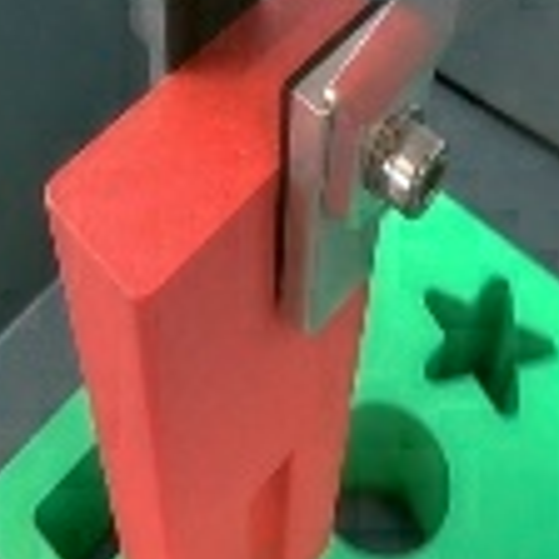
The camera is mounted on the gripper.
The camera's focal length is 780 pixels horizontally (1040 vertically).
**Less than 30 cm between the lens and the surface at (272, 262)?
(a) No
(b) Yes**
(b)

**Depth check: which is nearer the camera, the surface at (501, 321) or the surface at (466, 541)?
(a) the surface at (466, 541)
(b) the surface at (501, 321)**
(a)

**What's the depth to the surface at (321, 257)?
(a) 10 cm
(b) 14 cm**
(b)

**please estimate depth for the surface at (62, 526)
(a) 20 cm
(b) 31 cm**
(b)

